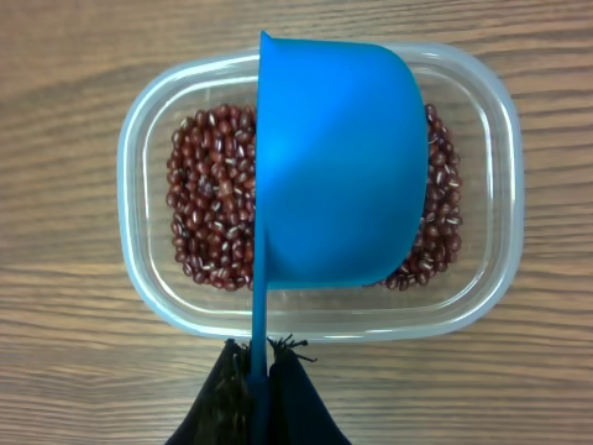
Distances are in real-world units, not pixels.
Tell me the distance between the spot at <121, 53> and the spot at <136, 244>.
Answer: 0.134 m.
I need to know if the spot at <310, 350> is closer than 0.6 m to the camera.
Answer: Yes.
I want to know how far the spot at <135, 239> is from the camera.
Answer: 0.163 m.
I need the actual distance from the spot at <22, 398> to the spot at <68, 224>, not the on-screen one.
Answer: 0.122 m.
